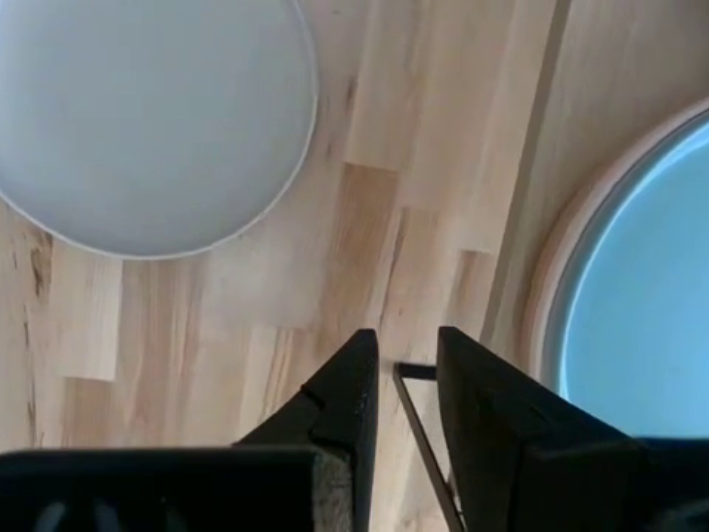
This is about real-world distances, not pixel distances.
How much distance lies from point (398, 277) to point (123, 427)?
0.224 metres

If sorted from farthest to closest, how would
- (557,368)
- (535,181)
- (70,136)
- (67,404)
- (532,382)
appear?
(67,404)
(70,136)
(535,181)
(557,368)
(532,382)

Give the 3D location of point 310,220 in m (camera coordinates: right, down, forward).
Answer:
(-0.029, -0.030, 0.323)

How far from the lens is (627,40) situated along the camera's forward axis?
17.0cm

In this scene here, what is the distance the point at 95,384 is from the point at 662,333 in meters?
0.341

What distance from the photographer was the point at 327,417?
0.065 meters

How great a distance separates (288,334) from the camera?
34.0 centimetres

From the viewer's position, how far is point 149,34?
0.282 meters

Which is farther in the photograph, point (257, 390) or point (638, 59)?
point (257, 390)

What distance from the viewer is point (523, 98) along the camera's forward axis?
318mm

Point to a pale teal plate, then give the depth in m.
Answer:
(694, 251), 0.176 m

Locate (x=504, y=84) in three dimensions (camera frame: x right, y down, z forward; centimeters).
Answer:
(9.9, -12.0, 31.5)

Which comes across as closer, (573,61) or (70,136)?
(573,61)

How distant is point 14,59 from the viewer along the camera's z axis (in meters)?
0.273

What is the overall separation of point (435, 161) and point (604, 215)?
0.182 m

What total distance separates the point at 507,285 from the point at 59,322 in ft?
0.958

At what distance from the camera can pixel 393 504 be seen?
1.250 ft

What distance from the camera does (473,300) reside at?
34.8cm
